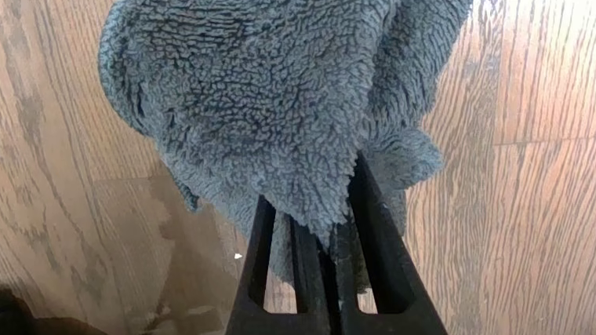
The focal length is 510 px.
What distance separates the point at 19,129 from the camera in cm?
45.6

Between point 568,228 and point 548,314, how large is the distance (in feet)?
0.342

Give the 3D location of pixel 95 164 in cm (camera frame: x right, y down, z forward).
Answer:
(-19.4, -0.3, 47.1)

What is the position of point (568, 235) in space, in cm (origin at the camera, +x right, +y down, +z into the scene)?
(27.2, 6.9, 51.4)

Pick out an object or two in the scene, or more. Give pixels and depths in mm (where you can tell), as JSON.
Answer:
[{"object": "grey-blue cloth", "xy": [288, 46]}, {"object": "floor", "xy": [593, 164], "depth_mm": 486}]

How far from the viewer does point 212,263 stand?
1.683 feet

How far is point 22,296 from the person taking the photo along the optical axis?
525 mm

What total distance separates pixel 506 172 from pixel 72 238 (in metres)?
0.432

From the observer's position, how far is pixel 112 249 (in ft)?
1.658

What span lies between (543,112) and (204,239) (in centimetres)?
34.1

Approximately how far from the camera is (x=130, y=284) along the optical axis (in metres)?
0.521

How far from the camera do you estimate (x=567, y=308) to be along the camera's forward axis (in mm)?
549

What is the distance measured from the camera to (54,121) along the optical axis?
45.5 centimetres

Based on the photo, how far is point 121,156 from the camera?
469 millimetres

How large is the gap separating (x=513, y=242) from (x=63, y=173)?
0.449 m

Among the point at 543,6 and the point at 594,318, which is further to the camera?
the point at 594,318
